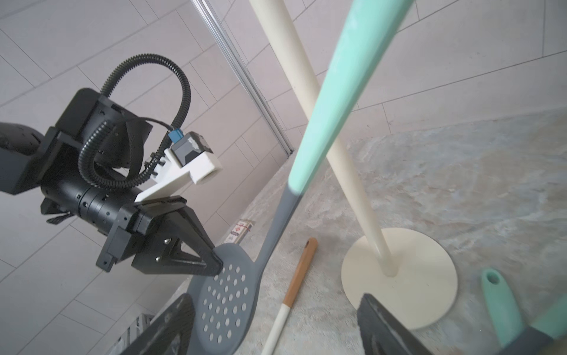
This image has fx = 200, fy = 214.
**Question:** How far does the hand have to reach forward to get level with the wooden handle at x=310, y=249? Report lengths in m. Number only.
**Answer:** 0.229

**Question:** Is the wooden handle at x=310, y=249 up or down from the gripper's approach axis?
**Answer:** down

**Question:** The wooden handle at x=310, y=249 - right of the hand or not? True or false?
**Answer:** true

